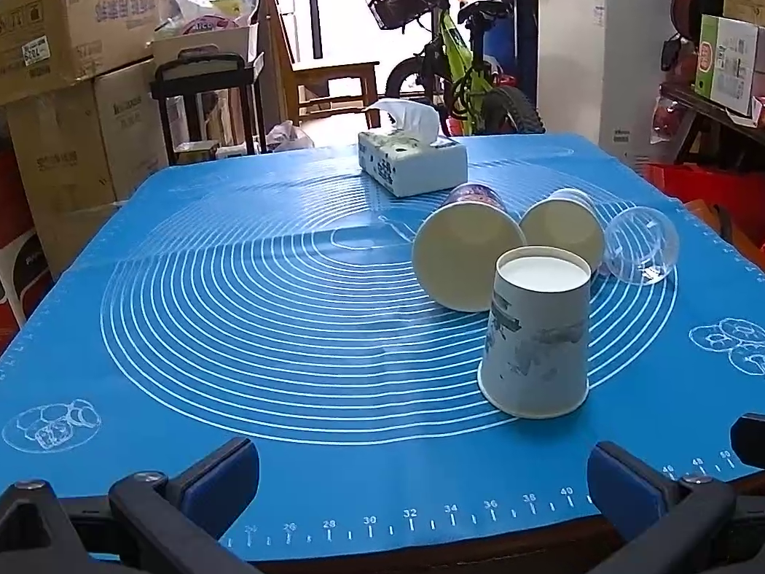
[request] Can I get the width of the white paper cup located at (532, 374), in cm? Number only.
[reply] 5.4
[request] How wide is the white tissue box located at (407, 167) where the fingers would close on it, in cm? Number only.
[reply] 6.7
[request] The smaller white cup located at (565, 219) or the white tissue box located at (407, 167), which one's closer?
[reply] smaller white cup
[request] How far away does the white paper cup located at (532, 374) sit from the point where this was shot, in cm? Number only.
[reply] 28.8
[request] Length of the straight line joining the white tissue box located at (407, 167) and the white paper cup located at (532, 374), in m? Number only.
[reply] 0.353
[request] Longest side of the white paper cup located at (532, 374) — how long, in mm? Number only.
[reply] 96
